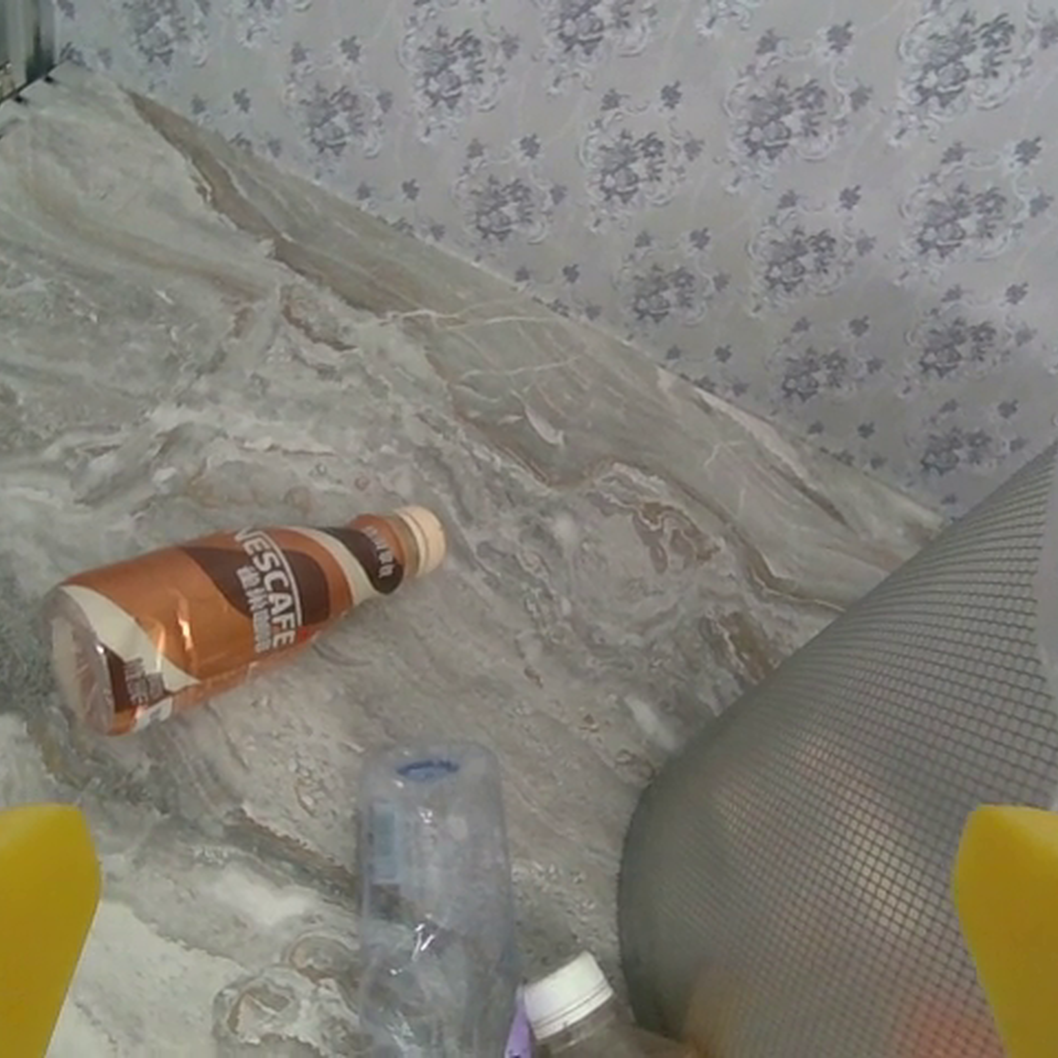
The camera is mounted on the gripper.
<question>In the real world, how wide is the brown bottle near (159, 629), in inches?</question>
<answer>2 inches</answer>
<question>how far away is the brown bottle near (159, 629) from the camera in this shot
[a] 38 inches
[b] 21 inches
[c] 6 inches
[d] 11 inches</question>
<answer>d</answer>
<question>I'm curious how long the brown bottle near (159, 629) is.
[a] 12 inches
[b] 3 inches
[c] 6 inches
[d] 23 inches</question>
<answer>c</answer>
